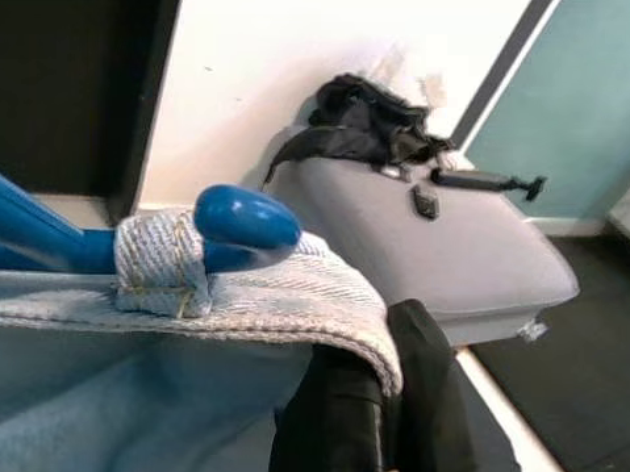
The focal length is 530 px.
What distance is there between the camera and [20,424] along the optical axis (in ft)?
0.416

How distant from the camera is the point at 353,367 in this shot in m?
0.072

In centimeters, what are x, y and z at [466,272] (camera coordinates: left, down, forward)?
(-26.5, 6.4, 92.5)

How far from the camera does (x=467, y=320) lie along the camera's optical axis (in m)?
0.963

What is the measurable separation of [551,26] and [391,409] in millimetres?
1436

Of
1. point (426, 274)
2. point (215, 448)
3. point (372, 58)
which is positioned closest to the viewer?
point (215, 448)

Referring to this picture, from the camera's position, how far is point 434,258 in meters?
0.913

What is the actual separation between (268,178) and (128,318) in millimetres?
1036

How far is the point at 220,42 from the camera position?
0.965 m

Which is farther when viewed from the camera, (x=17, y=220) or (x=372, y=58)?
(x=372, y=58)

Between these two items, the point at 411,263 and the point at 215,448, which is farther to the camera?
the point at 411,263

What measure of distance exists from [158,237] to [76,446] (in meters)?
0.077

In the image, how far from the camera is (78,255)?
0.077 metres

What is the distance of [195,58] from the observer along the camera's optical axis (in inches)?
37.91

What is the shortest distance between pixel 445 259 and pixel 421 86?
38.2cm

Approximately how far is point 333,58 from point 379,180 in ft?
0.870

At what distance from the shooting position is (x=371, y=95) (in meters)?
1.062

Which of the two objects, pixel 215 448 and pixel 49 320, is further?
pixel 215 448

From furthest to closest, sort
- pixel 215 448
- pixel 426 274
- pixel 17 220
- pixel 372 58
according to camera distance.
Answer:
pixel 372 58
pixel 426 274
pixel 215 448
pixel 17 220

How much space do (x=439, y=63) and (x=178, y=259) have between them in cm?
122.8

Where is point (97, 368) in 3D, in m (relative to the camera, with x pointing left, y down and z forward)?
(0.047, 0.029, 0.115)

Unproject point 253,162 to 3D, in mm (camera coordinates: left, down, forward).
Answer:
(133, -159, 1161)

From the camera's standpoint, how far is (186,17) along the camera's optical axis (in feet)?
3.005
